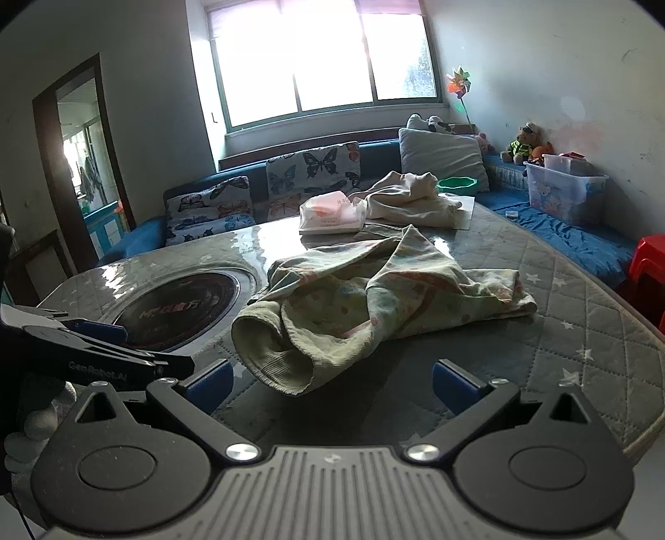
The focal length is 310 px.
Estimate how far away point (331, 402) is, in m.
0.240
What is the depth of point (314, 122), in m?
2.452
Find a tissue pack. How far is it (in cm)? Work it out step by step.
Location: (332, 216)
Endpoints: (300, 214), (366, 211)
Apparent size = sqrt((366 - 300)^2 + (214 - 211)^2) = 66 px
Real size ≈ 12.9 cm
Depth = focal length * real size / apparent size = 310 * 12.9 / 66 = 60.6 cm
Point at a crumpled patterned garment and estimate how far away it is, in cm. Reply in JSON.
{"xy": [373, 299], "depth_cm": 28.2}
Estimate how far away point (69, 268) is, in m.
2.152
